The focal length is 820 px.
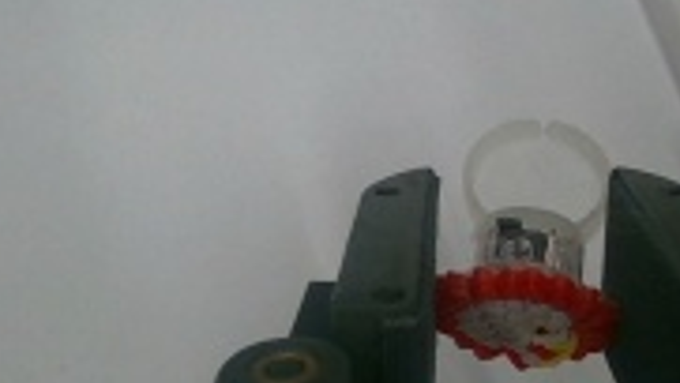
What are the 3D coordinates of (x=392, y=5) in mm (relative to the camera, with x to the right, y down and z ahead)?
(10, -35, 156)

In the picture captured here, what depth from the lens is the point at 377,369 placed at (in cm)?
6.5

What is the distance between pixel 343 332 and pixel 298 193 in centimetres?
8.4

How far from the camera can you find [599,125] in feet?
0.48

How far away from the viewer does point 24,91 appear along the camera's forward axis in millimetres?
158

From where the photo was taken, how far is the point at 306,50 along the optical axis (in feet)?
0.51

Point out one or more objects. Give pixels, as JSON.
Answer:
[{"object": "small red-frilled clear plastic ring", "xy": [527, 306]}]

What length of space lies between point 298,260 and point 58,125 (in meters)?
0.05

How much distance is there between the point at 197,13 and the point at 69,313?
0.06 m

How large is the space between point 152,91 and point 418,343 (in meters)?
0.10

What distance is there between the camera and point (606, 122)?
14.8cm

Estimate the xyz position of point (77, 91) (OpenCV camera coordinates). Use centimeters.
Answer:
(-4.8, -1.8, 15.7)

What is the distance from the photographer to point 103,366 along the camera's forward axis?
0.15 m

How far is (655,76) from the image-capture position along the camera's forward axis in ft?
0.49

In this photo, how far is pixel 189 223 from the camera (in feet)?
0.49
